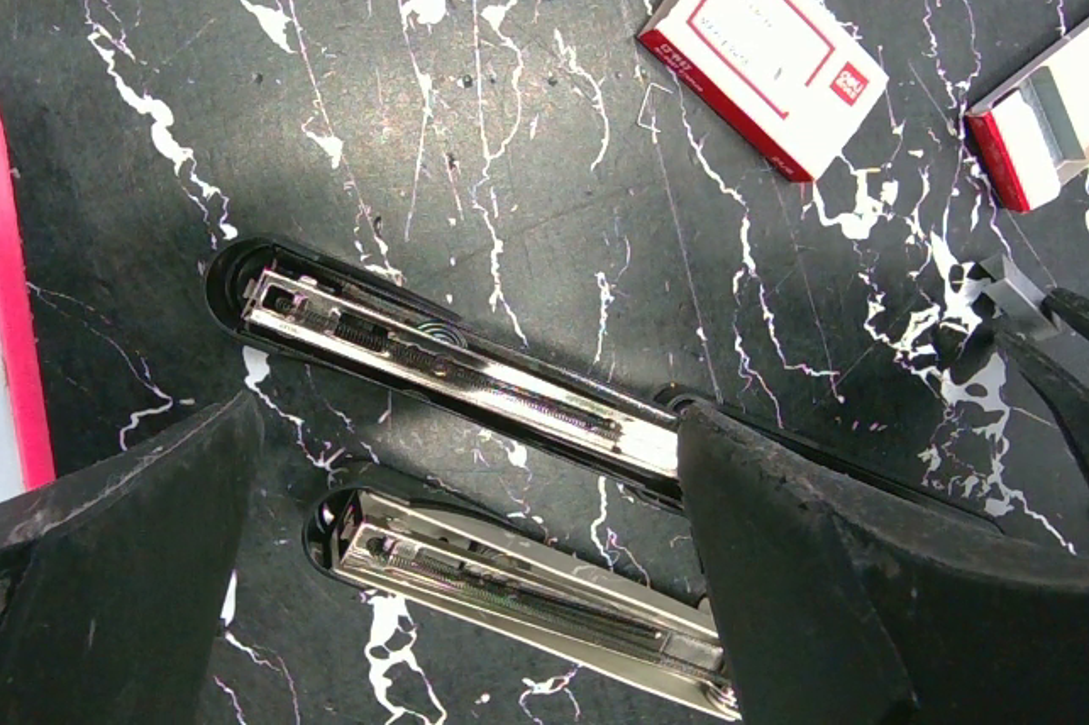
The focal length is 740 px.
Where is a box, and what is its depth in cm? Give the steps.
Position in the image: (749, 39)
Endpoints: (716, 109), (816, 1)
Span in the image = √((816 - 716)² + (109 - 1)²) = 147 px
Physical span ≈ 4.1 cm
Depth = focal length · physical span / span in the image = 740 · 4.1 / 147 = 20.6 cm
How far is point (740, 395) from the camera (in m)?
0.237
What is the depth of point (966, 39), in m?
0.234
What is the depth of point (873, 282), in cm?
24.1
